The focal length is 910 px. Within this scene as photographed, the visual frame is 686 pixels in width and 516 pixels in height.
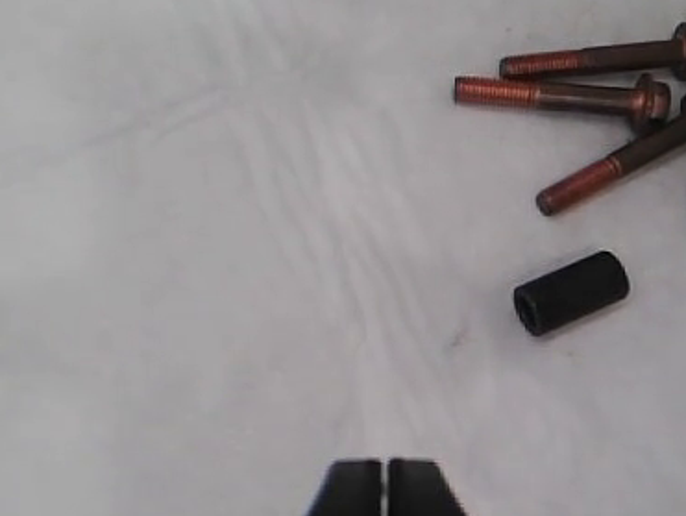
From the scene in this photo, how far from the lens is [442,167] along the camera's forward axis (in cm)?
30.4

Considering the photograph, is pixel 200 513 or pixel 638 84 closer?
pixel 200 513

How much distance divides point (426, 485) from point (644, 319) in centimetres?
20.9

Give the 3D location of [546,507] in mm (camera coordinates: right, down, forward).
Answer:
(62, 77, 277)

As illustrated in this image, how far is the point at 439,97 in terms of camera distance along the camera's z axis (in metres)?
0.310

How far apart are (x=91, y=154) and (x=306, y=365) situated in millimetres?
96

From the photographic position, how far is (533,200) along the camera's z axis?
11.92 inches

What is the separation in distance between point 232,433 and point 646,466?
0.129m

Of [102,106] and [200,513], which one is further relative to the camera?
[102,106]

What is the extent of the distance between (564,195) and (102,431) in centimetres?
16.3

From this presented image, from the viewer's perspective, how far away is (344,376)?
28.3 centimetres

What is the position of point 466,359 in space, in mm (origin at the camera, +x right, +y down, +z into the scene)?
(39, 32, 287)

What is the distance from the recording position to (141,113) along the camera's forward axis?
30.1cm

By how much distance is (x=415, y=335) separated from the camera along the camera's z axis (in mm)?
288

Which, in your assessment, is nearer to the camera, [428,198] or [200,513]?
[200,513]

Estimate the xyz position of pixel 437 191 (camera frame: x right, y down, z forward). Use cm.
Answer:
(3.1, -2.2, 30.1)

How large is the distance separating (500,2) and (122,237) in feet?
0.500

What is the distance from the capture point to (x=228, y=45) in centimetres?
31.0

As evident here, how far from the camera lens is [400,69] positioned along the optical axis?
12.28 inches

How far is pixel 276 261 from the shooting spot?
291 millimetres

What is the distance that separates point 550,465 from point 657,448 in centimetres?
3.5
